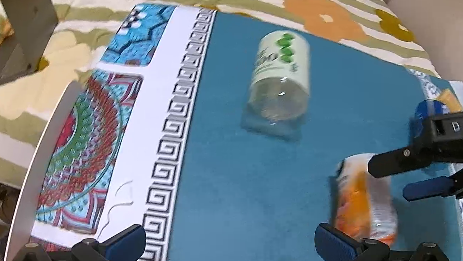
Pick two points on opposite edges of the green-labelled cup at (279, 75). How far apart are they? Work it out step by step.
Real size ≈ 5.5 cm
Endpoints: (253, 73), (309, 79)
Size in the image = √((309 - 253)² + (79 - 73)²) = 56 px
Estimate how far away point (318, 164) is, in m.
0.271
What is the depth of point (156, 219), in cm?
22.0
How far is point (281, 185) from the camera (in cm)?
25.3
